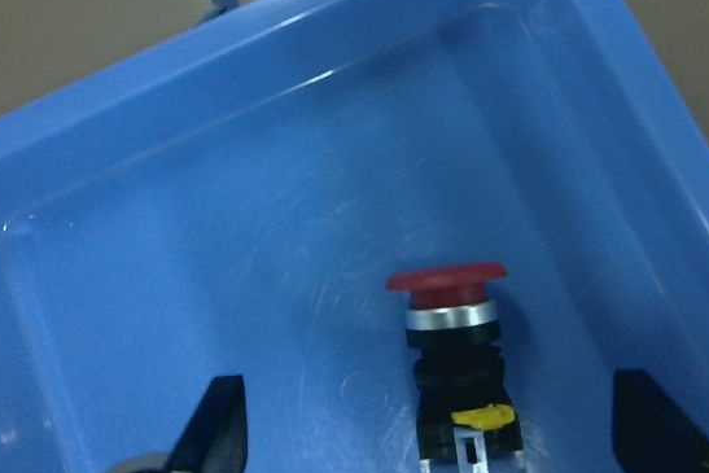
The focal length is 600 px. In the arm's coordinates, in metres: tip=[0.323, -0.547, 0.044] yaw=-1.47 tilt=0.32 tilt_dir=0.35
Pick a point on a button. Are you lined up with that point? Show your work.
Button: at (453, 341)
Where the gripper would land: (425, 375)
Offset right in the image: about 0.009 m
Offset up in the image: about 0.010 m
Image right, in the arm's axes = (cos(yaw), sin(yaw)) = (cos(-1.47), sin(-1.47)) = (0.101, -0.995)
Image up, in the arm's axes = (-sin(yaw), cos(yaw)) = (0.995, 0.101)
Move = offset right * image right + offset up * image up = 0.009 * (0.101, -0.995) + 0.010 * (0.995, 0.101) = (0.011, -0.008) m
New position = tip + move = (0.323, -0.547) + (0.011, -0.008) = (0.334, -0.555) m
Length of the move = sqrt(0.011^2 + (-0.008)^2) = 0.014 m
Lined up (within 0.02 m)? 0.014 < 0.02, so yes
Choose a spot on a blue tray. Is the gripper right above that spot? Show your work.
Blue tray: at (284, 27)
Where the gripper would land: (425, 375)
Offset right in the image: about -0.044 m
Offset up in the image: about 0.113 m
Image right, in the arm's axes = (cos(yaw), sin(yaw)) = (cos(-1.47), sin(-1.47)) = (0.101, -0.995)
Image up, in the arm's axes = (-sin(yaw), cos(yaw)) = (0.995, 0.101)
Move = offset right * image right + offset up * image up = -0.044 * (0.101, -0.995) + 0.113 * (0.995, 0.101) = (0.108, 0.055) m
New position = tip + move = (0.323, -0.547) + (0.108, 0.055) = (0.431, -0.492) m
Length of the move = sqrt(0.108^2 + 0.055^2) = 0.121 m
Lined up (within 0.02 m)? 0.121 >= 0.02, so no
